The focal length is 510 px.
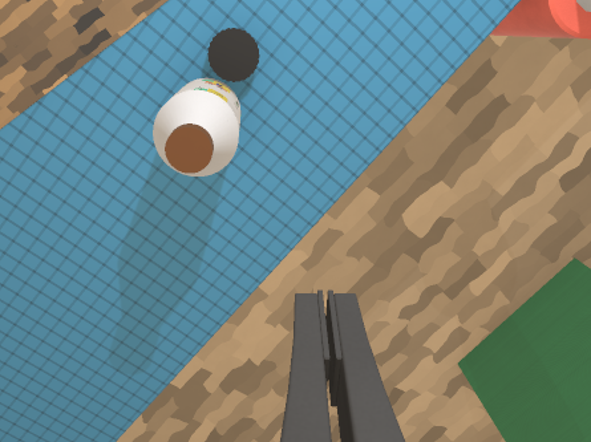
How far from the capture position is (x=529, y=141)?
4.416ft

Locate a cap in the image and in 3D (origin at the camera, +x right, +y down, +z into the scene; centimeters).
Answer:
(233, 55), at (-5.3, -14.1, 42.9)

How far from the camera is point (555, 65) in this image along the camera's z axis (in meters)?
1.28

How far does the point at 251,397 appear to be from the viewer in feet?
5.15

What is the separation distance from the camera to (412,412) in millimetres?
1642

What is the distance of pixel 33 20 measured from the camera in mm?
423

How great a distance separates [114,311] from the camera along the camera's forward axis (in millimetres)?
530

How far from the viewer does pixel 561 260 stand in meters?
1.49

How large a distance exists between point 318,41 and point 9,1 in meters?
0.26

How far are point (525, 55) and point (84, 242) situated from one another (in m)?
1.17

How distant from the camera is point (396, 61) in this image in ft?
1.52

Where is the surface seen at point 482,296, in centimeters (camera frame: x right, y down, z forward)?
(55.0, 22.3, 150.6)

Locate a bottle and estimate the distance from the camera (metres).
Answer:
[199,122], 0.335 metres

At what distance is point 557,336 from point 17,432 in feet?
4.21

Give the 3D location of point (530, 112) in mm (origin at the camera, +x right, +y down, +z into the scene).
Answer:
(603, -279, 1318)
